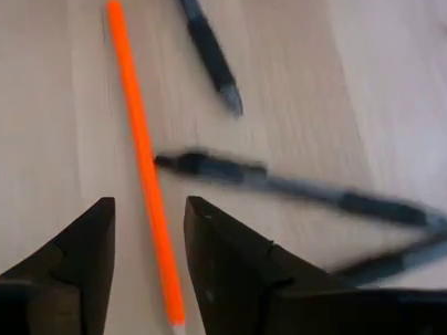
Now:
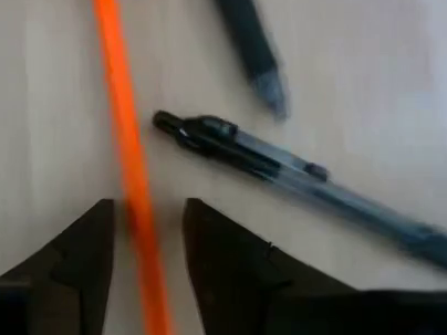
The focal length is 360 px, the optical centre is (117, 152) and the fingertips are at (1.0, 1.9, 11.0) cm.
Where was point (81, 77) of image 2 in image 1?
[110, 100]
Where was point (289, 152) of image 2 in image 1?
[245, 155]
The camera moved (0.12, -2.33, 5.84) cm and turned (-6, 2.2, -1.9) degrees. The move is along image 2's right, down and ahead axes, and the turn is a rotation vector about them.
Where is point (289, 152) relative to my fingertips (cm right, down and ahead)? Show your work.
Same point in image 1: (245, 155)
Lens distortion: small
Without the rotation = (245, 155) rotated by (6, -2.2, 1.9) degrees = (231, 121)
Parallax in x = 231 − 289 = -58 px
Pixels from centre = 231 − 117 = 114 px
Depth = (focal length × move right − pixels from centre × move ahead) ÷ parallax = (360 × 0.12 − 114 × 5.84) ÷ (-58) = (43.2 − 665.76) ÷ (-58) = -622.56 ÷ (-58) = 10.7 cm
Right of the camera = (x − centre x) × depth ÷ focal length = (289 − 117) × 10.7 ÷ 360 = 5.1 cm
Down from the camera = (y − centre y) × depth ÷ focal length = (152 − 152) × 10.7 ÷ 360 = 0.0 cm
From the fingertips = (right, down, depth) − fingertips = (5.1, 0.0, 10.7) − (1.0, 1.9, 11.0) = (4.1, -1.9, -0.3) cm
Would closing now pinch that exact spot? no
